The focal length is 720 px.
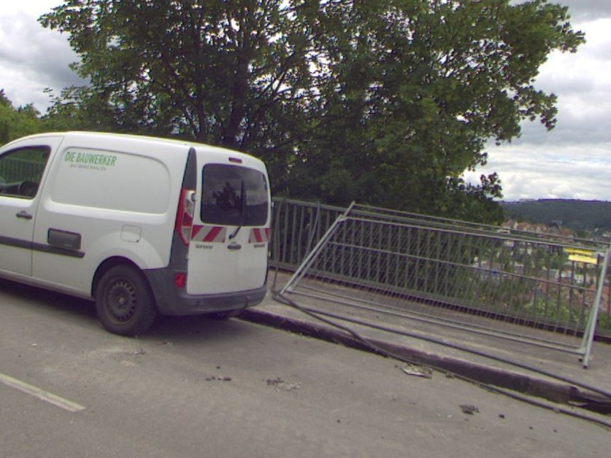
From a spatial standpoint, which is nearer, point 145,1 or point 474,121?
point 145,1

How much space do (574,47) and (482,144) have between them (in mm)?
5300

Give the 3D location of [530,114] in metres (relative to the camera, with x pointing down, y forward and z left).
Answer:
(-2.14, 14.26, -4.30)

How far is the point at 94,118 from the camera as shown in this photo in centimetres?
1505

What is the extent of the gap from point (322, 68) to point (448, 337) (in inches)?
357

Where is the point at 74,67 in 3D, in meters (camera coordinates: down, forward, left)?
(-3.87, 17.27, 5.76)

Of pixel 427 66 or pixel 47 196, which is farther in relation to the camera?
pixel 427 66

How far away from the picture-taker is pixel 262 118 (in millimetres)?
15408

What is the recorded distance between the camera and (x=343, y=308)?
29.2 feet

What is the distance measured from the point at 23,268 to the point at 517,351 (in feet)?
16.9

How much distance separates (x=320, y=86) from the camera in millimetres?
15665

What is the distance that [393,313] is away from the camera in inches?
331

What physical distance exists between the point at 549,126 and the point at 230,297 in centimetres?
949

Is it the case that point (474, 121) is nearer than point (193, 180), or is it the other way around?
point (193, 180)

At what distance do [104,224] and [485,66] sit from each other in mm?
7880

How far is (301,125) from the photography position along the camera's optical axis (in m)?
14.8

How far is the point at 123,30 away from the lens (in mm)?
13110

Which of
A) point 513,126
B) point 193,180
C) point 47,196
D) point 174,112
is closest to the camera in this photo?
point 193,180

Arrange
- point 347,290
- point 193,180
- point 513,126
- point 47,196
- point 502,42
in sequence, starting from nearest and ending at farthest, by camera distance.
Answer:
1. point 193,180
2. point 47,196
3. point 347,290
4. point 502,42
5. point 513,126

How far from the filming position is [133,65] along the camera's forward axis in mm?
15072

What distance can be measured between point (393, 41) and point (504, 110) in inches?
94.1

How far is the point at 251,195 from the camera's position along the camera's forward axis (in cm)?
700

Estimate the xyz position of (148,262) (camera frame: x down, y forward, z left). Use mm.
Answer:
(278, 6256, 1385)
